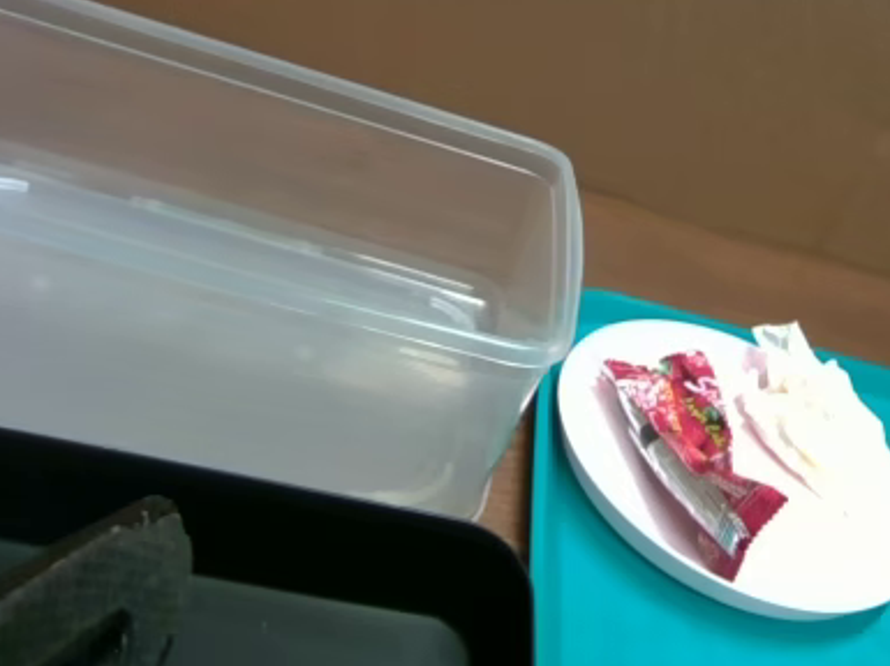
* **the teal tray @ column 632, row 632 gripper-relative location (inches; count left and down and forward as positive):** [-1.2, 6.8, 4.8]
